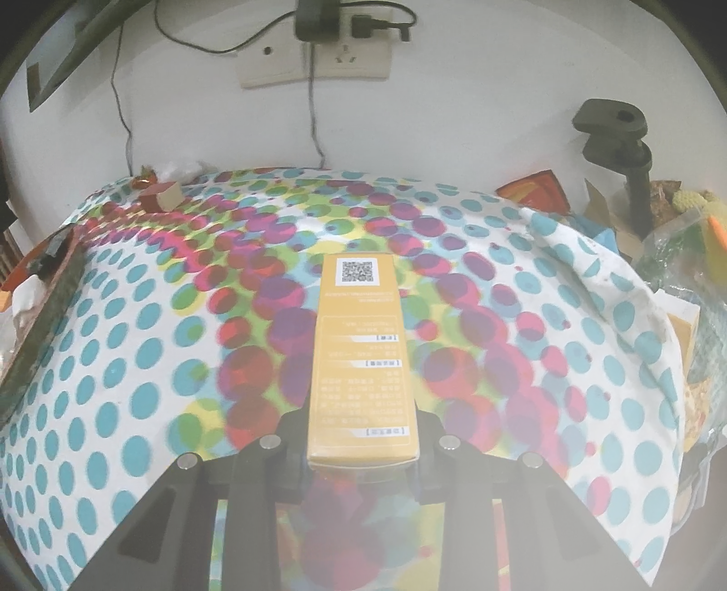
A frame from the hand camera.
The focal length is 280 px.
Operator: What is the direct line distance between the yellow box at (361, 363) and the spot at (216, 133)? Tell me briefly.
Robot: roughly 14.6 inches
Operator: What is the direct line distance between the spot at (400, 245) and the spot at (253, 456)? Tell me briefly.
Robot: Roughly 6.9 inches in a straight line.
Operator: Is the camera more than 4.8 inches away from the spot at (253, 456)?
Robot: no
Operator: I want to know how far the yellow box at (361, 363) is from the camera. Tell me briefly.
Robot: 3.4 inches, roughly.
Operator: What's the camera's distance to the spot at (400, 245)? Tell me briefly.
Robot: It's 8.1 inches away.
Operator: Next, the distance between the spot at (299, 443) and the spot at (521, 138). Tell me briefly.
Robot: approx 12.7 inches
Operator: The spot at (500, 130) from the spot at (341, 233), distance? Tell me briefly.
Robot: I get 8.1 inches.
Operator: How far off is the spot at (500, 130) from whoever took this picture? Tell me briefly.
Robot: I'd say 8.5 inches.
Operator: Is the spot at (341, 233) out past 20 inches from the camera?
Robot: no
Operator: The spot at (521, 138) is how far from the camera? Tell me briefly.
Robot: It's 8.4 inches away.
